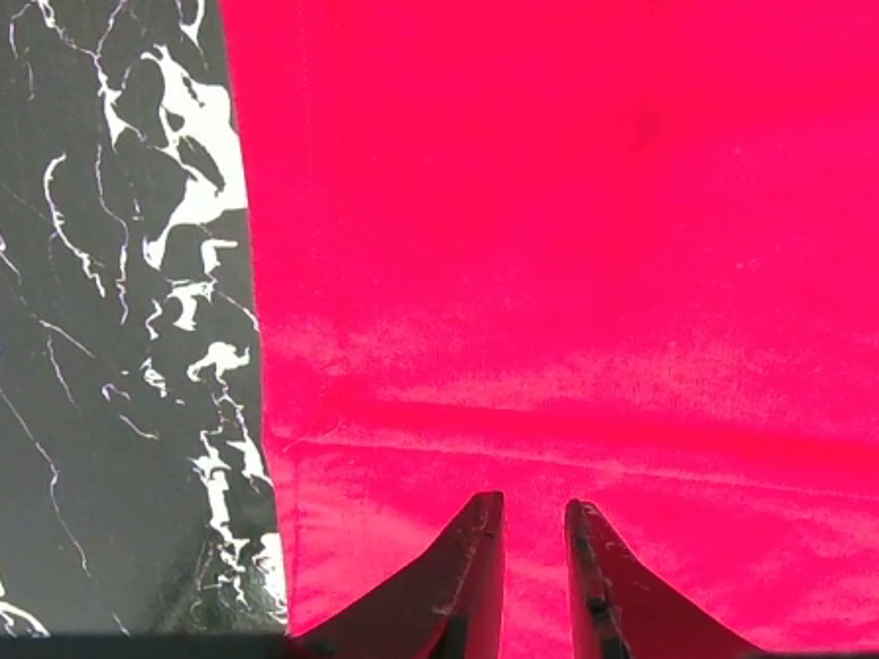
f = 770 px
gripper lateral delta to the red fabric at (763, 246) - 2.1 inches to the right.
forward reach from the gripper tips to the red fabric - 2.6 inches.
